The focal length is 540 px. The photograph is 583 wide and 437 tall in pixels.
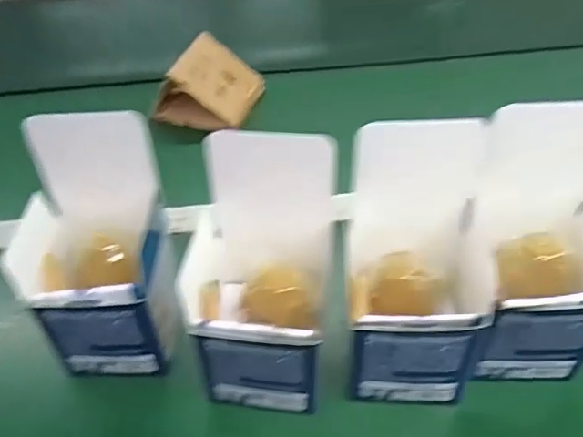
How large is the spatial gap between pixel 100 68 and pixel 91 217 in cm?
101.7

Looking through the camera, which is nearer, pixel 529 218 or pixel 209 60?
pixel 529 218

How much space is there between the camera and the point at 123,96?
1373mm

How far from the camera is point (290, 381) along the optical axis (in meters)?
0.361

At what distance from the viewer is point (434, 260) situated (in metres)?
0.393

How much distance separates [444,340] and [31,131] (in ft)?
0.980

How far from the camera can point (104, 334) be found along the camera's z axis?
372 millimetres

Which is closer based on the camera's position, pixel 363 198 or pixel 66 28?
pixel 363 198

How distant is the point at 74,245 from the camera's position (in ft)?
1.307

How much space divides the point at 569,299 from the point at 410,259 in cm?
9.8

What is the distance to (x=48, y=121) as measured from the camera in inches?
13.69

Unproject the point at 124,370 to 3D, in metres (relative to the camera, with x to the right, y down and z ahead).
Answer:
(-0.127, 0.116, 0.406)

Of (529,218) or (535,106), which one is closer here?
(535,106)

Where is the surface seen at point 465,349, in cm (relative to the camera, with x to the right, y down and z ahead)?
(11.0, 8.3, 35.0)

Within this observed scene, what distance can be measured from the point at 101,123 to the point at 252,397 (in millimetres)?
217

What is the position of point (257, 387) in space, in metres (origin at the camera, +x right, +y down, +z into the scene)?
(-0.024, 0.119, 0.380)

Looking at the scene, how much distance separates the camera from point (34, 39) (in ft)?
3.765

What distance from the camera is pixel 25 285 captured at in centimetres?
36.0

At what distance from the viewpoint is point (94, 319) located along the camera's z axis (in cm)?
36.6

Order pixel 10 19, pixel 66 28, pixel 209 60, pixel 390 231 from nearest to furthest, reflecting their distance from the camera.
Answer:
1. pixel 390 231
2. pixel 209 60
3. pixel 10 19
4. pixel 66 28

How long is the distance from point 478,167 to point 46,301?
0.991 ft

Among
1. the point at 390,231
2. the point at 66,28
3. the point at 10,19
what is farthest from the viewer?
the point at 66,28
